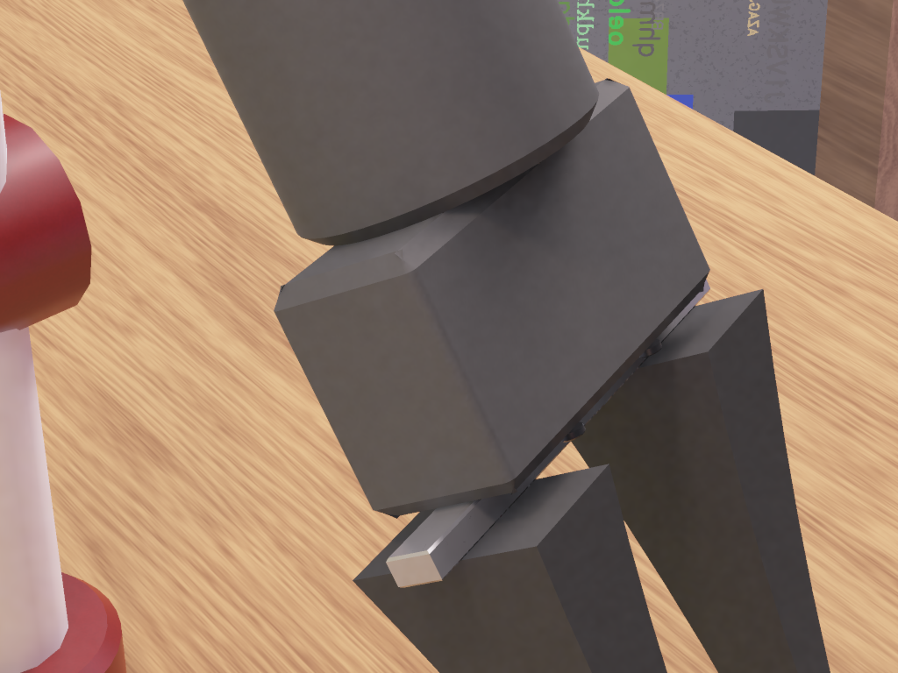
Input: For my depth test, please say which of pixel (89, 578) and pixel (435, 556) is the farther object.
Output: pixel (89, 578)
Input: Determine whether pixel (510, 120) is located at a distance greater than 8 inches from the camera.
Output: Yes.
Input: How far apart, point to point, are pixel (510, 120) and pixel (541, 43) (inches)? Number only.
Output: 0.6
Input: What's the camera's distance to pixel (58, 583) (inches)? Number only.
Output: 27.2
